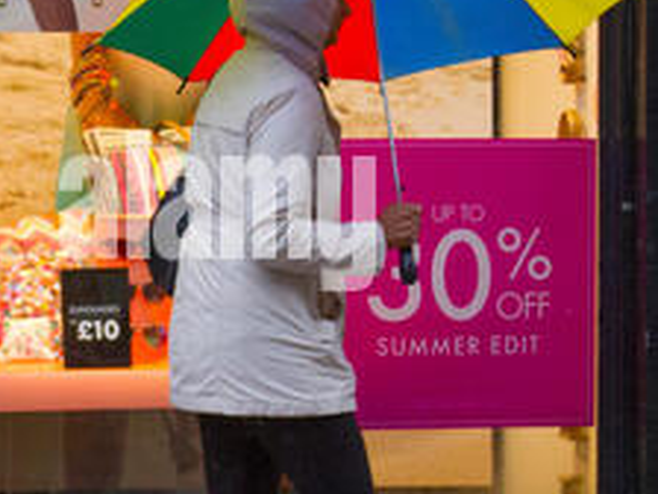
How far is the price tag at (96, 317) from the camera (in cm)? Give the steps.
Opposite edges: (95, 266), (95, 369)
Actual size ≈ 29.9 cm
Size in pixels = 369 − 266 = 103 px
Focal length ≈ 4870 px
Depth = focal length × actual size ÷ size in pixels = 4870 × 29.9 ÷ 103 = 1413.7 cm
